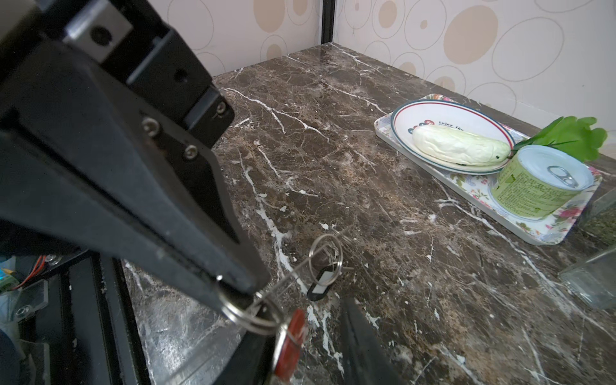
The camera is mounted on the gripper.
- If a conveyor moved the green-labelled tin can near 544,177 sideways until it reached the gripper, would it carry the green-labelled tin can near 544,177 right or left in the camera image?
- left
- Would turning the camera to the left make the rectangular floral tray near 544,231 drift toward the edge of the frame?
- yes
